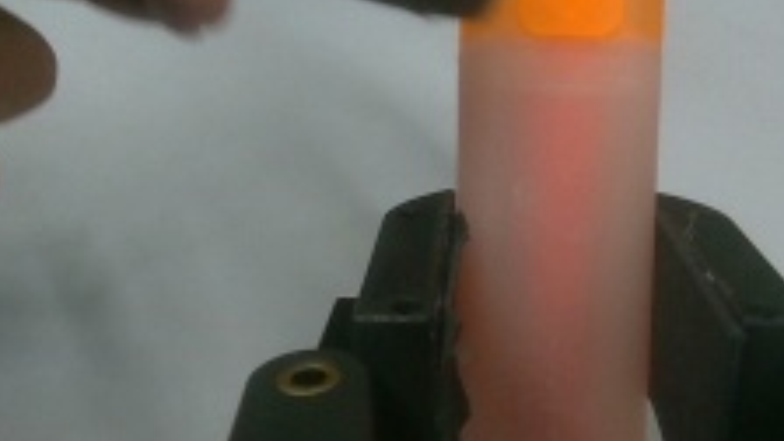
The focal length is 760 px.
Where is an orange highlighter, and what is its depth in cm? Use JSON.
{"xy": [561, 50], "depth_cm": 7.8}
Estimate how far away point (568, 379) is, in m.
0.080
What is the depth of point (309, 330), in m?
0.248
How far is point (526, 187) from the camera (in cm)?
8.0
